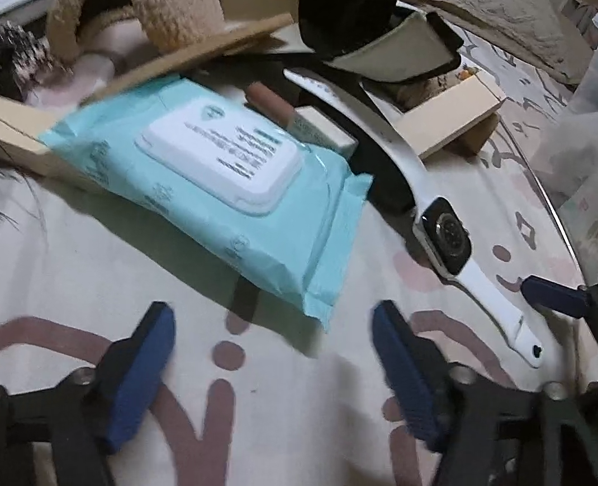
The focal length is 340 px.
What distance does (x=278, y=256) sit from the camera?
12.7 centimetres

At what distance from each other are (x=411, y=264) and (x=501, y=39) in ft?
2.91

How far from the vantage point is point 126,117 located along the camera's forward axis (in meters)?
0.14

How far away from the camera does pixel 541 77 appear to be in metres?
0.66

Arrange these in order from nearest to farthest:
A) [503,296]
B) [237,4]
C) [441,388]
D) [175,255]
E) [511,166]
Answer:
[441,388]
[175,255]
[503,296]
[237,4]
[511,166]

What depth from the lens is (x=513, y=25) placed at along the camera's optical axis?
664 millimetres

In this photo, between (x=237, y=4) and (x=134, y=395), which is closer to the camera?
(x=134, y=395)

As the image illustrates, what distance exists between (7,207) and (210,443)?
0.465 ft

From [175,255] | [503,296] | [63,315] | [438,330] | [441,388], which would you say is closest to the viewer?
[441,388]

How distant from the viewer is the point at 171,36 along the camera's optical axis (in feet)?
0.59

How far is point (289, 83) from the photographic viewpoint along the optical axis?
25.1 cm

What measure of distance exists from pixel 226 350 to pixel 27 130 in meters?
0.15

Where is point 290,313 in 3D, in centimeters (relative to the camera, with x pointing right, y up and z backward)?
(-0.3, -3.1, -14.7)

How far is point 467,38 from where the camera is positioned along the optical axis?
0.58m

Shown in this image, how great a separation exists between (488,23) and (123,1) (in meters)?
0.86

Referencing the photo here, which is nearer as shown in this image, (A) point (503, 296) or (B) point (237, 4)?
(A) point (503, 296)

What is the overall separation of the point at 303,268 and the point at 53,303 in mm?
102

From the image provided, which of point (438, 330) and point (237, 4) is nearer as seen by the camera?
point (438, 330)

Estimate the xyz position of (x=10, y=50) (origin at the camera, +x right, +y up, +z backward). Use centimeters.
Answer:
(-19.0, 12.5, -13.9)

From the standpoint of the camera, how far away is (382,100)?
0.28 metres

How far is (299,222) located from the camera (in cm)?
14.3

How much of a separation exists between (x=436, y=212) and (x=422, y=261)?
0.03m

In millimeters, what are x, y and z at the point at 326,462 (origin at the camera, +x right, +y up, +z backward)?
(12, -86, -114)
